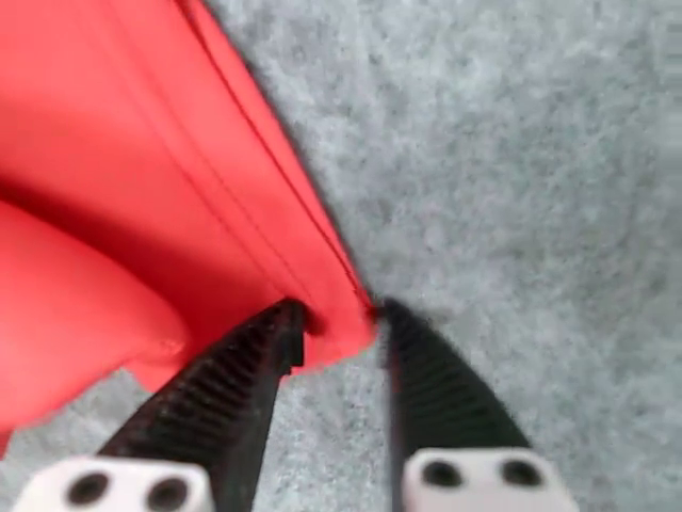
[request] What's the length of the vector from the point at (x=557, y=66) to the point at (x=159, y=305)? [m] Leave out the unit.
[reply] 0.102
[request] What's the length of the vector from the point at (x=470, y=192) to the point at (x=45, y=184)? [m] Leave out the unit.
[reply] 0.094
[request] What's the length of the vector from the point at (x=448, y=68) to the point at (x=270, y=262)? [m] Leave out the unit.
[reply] 0.057
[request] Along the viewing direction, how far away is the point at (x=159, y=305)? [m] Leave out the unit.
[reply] 0.117
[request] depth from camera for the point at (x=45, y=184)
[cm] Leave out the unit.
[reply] 10.7
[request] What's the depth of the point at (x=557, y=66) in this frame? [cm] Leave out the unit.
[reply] 9.7
